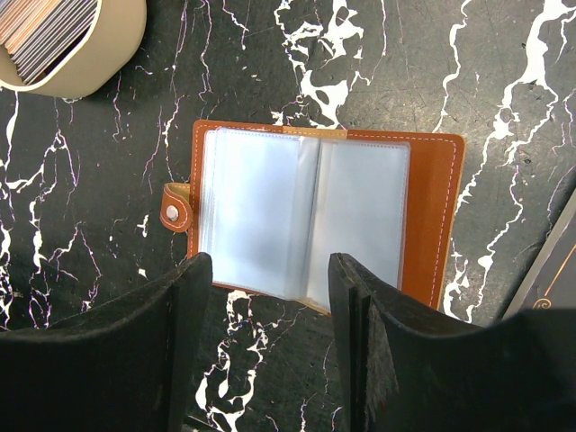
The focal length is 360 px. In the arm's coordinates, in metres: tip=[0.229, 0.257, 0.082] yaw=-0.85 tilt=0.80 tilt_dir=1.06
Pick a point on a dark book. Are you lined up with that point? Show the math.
Dark book: at (546, 287)
Where the gripper would land if lowered straight down: (302, 236)
Error right in the image ≈ 0.124 m
Error up in the image ≈ -0.020 m
Image right, in the arm's axes = (cos(yaw), sin(yaw)) = (cos(-0.85), sin(-0.85)) = (0.660, -0.751)
Image up, in the arm's axes = (-sin(yaw), cos(yaw)) = (0.751, 0.660)
Move = error right * image right + error up * image up = 0.124 * (0.660, -0.751) + (-0.020) * (0.751, 0.660) = (0.067, -0.106) m
New position = tip + move = (0.229, 0.257) + (0.067, -0.106) = (0.296, 0.151) m
Length of the move = sqrt(0.067^2 + (-0.106)^2) = 0.125 m
Lined up (within 0.02 m)? 0.125 >= 0.02, so no
